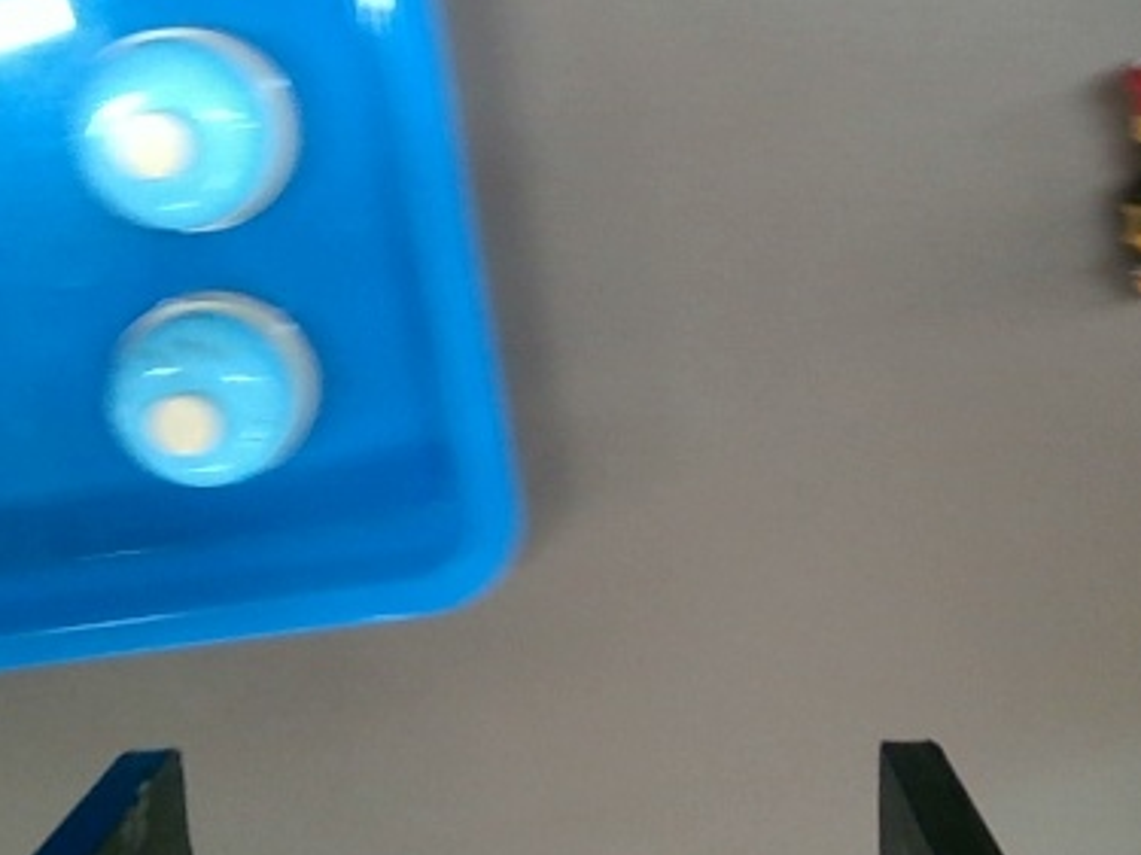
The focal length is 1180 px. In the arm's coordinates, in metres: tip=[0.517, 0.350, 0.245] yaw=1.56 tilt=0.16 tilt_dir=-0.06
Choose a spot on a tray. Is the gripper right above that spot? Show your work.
Tray: at (482, 400)
Where the gripper would land: (576, 312)
Offset right in the image ≈ -0.029 m
Offset up in the image ≈ -0.020 m
Image right, in the arm's axes = (cos(yaw), sin(yaw)) = (cos(1.56), sin(1.56)) = (0.011, 1.000)
Image up, in the arm's axes = (-sin(yaw), cos(yaw)) = (-1.000, 0.011)
Move = offset right × image right + offset up × image up = -0.029 × (0.011, 1.000) + (-0.020) × (-1.000, 0.011) = (0.020, -0.029) m
Goal = tip + move = (0.517, 0.350) + (0.020, -0.029) = (0.537, 0.321) m
Length of the move = √(0.020² + (-0.029)²) = 0.035 m
Lined up (within 0.02 m)? 0.035 ≥ 0.02, so no
